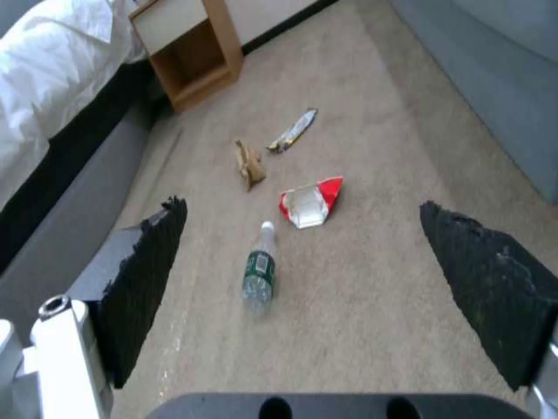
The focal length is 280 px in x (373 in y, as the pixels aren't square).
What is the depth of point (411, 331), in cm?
43.7
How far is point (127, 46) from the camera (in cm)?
135.2
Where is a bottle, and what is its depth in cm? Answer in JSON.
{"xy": [258, 281], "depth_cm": 55.0}
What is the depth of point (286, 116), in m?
1.047
